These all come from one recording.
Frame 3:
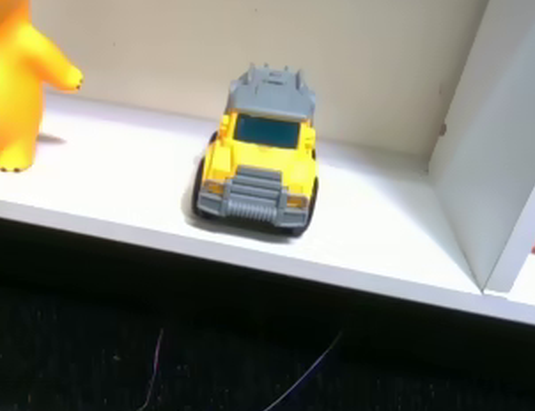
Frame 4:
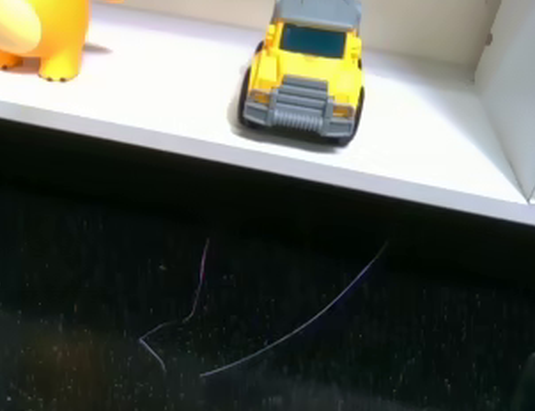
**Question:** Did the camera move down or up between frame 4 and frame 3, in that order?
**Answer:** Up.

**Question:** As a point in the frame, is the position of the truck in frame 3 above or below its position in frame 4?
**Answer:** Below.

